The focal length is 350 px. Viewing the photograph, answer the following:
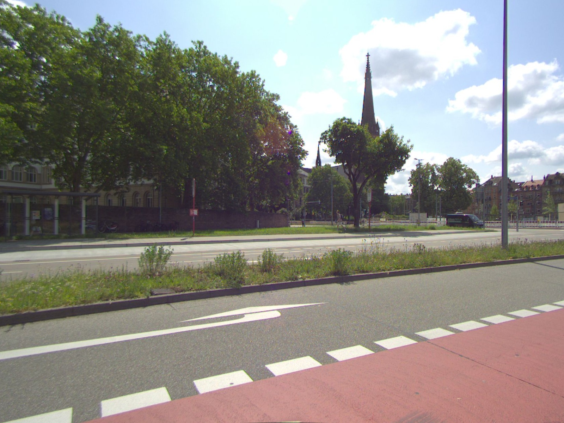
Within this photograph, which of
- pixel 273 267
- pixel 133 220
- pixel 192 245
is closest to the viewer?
pixel 273 267

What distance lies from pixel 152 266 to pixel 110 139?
70.8ft

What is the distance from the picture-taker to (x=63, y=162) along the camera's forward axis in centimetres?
2708

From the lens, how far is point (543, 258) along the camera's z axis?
445 inches

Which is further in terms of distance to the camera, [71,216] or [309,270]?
[71,216]

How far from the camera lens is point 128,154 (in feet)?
93.1

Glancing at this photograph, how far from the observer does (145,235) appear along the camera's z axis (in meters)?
20.5

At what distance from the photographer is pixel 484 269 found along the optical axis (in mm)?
8961

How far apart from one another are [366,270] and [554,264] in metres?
6.43

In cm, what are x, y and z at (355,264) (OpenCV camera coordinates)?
(178, 124, 841)

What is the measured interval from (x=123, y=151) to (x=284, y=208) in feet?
128

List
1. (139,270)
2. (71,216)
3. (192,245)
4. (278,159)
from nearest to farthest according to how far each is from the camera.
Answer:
(139,270) < (192,245) < (71,216) < (278,159)

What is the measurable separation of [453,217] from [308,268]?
49.4 meters

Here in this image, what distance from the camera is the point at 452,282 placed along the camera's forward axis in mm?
7401

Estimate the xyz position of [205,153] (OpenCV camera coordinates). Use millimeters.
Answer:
(-6977, -5026, 31700)

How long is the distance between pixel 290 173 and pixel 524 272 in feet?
143

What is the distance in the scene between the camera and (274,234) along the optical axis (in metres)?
23.0

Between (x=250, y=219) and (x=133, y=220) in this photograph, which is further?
(x=250, y=219)

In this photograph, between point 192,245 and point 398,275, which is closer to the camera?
point 398,275

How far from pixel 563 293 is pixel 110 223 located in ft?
102

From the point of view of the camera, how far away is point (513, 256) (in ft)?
36.3

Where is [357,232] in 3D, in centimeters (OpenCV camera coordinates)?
(559, 146, 2546)

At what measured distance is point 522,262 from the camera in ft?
34.0
